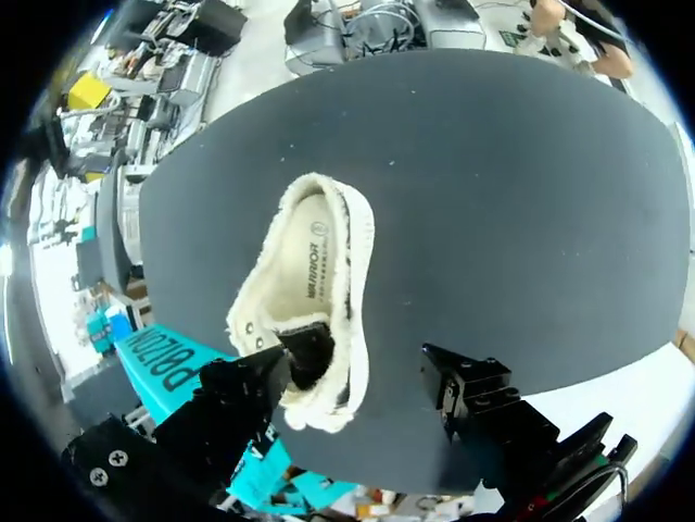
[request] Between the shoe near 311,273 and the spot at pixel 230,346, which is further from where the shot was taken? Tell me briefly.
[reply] Probably the spot at pixel 230,346.
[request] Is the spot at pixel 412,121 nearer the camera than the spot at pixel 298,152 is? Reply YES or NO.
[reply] YES.
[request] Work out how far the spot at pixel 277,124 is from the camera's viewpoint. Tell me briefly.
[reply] 8.5 in.
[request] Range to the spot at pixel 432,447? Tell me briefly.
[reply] I'd estimate 9.1 in.
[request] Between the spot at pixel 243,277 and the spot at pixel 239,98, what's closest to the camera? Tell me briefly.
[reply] That's the spot at pixel 243,277.
